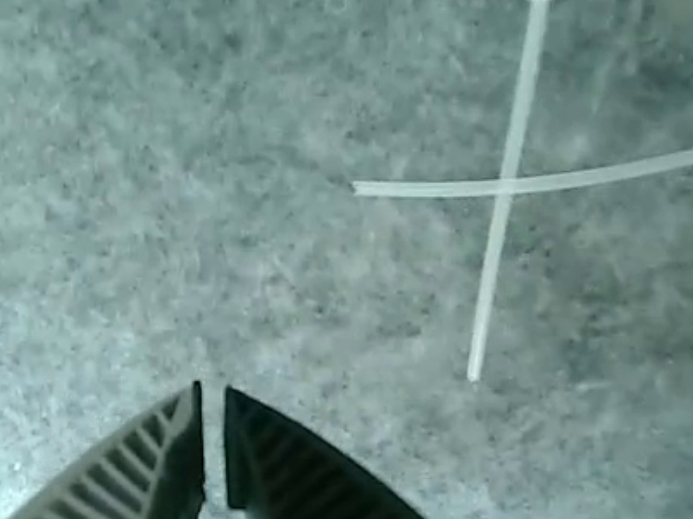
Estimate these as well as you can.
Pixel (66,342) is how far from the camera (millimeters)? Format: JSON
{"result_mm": 182}
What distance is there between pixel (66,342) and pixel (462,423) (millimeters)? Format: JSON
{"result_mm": 99}
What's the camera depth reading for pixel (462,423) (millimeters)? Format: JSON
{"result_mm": 196}
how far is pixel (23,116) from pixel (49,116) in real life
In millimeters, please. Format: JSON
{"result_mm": 5}
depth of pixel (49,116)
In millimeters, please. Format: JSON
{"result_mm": 161}
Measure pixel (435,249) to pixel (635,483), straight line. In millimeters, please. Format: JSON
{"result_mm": 92}
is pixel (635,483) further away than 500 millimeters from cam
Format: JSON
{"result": false}
